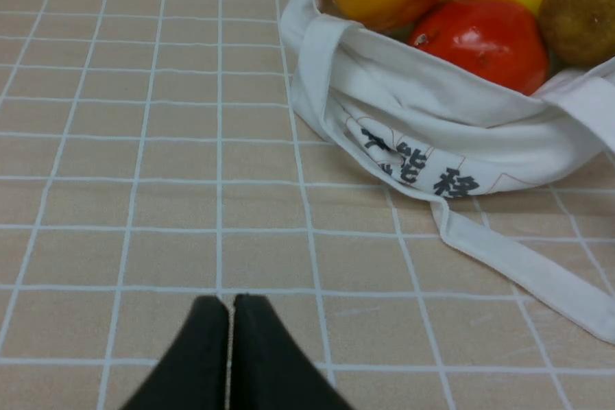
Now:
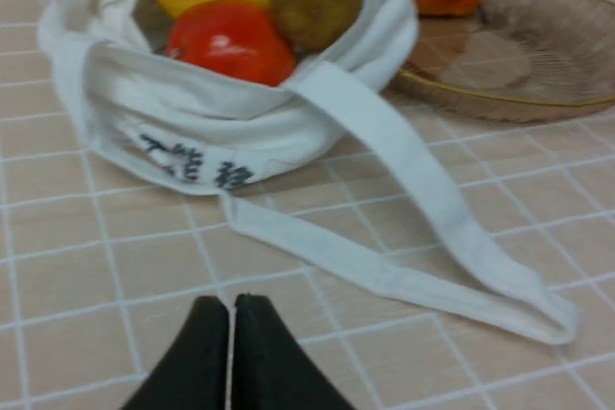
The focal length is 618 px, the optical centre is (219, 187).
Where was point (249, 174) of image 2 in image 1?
[475, 185]
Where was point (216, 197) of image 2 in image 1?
[431, 206]
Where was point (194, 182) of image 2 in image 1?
[410, 185]
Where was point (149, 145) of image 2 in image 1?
[369, 141]
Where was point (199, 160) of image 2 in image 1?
[422, 163]
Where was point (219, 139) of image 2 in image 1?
[449, 144]
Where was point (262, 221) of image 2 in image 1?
[480, 240]
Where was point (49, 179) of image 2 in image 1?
[262, 163]
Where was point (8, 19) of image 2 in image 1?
[241, 12]
